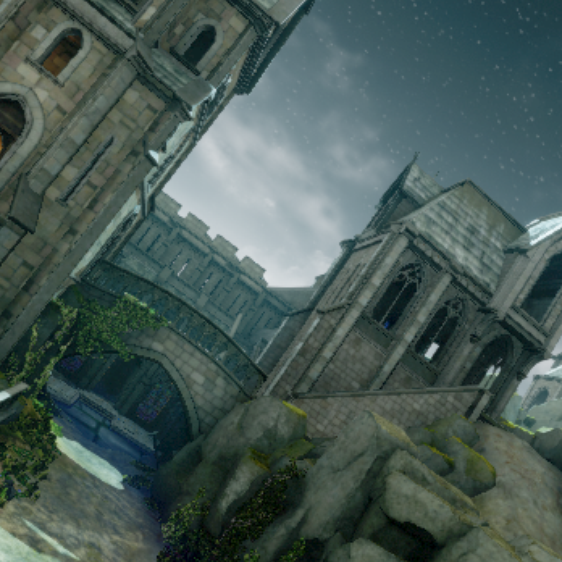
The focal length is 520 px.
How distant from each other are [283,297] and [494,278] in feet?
65.4

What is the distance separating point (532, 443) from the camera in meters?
25.5

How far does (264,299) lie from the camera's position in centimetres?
4570

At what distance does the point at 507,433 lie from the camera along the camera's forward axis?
2559 cm

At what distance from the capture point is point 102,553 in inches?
570

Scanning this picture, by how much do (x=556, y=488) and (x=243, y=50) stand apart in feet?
76.8

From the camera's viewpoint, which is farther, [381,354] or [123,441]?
[123,441]

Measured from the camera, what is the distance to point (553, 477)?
23268mm

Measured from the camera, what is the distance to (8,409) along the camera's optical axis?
53.8 feet

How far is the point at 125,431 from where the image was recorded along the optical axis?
32.5m

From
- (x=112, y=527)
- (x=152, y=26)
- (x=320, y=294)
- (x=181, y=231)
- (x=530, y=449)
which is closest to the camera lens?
(x=112, y=527)

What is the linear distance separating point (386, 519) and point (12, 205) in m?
15.6

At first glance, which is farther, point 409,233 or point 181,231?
point 181,231

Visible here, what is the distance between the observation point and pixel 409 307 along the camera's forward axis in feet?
95.1

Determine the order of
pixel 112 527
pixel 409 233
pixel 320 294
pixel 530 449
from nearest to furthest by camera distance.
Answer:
pixel 112 527, pixel 530 449, pixel 409 233, pixel 320 294

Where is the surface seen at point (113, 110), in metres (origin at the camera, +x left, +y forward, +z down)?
(6.12, 19.44, -6.10)

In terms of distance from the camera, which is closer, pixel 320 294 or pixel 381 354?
pixel 381 354

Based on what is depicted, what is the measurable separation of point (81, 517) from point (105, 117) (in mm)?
13885

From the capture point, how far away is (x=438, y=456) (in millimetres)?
22251

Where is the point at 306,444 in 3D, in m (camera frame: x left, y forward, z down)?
(-1.01, 20.42, 6.72)

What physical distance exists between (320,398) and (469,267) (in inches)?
480

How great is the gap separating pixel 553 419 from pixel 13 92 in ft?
163

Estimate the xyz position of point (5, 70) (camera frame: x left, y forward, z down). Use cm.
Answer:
(942, 1822, -708)
